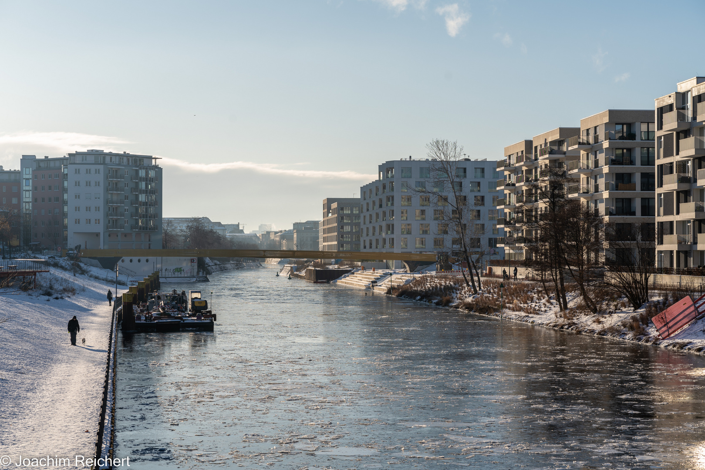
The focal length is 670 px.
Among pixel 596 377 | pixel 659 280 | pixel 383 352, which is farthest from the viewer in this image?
pixel 659 280

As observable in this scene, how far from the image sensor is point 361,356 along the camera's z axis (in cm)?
3944

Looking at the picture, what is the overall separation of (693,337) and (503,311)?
85.0 feet

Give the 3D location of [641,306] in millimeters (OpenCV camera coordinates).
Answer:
(21333, 5293, 49219)

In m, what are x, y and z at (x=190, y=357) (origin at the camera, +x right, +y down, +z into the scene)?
(-9.71, 7.33, 39.81)

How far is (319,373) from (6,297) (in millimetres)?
35958

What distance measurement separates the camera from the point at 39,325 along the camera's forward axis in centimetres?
4691

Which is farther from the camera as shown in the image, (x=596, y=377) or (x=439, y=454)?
(x=596, y=377)

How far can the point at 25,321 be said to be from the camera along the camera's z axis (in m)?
46.3

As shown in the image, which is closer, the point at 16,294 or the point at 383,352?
the point at 383,352

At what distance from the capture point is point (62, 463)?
17.7 meters

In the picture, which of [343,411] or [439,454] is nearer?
[439,454]

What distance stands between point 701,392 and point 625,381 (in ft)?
11.5

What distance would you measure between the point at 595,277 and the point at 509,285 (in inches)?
738

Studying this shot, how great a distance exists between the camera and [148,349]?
43.8m

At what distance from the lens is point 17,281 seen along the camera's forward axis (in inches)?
2549

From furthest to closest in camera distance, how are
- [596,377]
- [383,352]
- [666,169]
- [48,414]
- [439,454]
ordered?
[666,169] → [383,352] → [596,377] → [48,414] → [439,454]

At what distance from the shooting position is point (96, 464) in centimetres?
1783

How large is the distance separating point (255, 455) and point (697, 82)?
211 feet

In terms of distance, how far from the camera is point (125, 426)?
76.2 ft

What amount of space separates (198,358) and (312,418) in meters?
17.0

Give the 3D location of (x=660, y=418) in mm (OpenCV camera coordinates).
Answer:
(10899, 6504, 23547)

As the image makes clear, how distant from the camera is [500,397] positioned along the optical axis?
2744 cm
